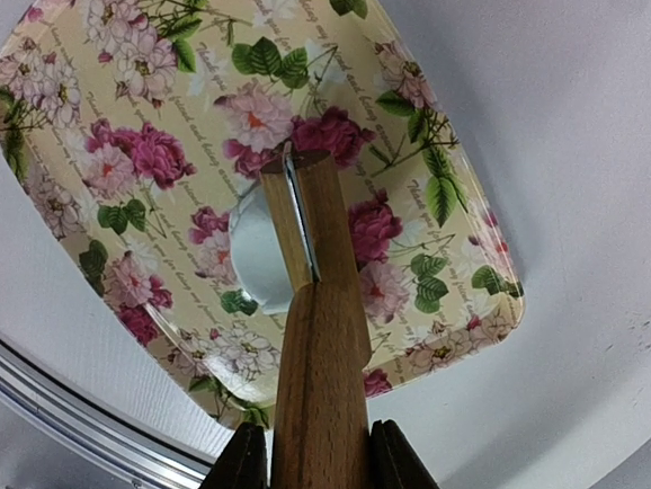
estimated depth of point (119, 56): 162 millimetres
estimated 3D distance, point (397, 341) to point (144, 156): 172 millimetres
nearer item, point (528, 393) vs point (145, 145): Point (145, 145)
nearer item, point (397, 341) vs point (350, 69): Point (350, 69)
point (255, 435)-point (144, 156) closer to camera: Point (255, 435)
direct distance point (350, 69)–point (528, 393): 235 millimetres
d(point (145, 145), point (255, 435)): 156 millimetres
